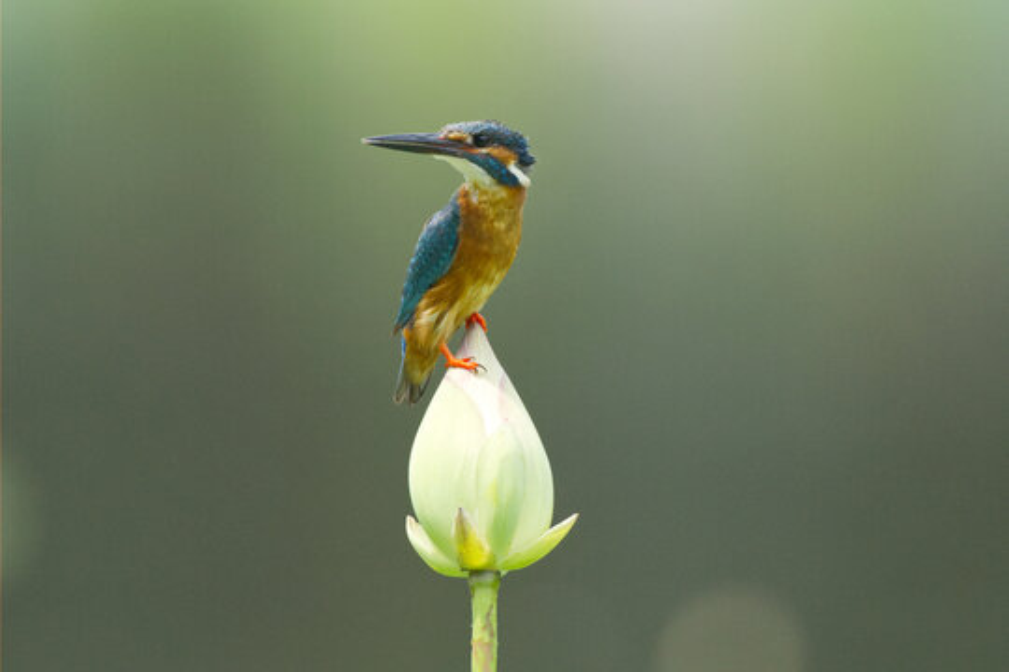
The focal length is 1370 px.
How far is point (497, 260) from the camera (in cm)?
62.2
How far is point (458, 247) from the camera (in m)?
0.61
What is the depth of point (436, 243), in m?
0.60
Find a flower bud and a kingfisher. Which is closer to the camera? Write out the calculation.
Flower bud: at (481, 475), depth ~ 46.1 cm
Kingfisher: at (460, 241), depth ~ 60.7 cm
Compare the depths: 46.1 < 60.7
Closer: flower bud
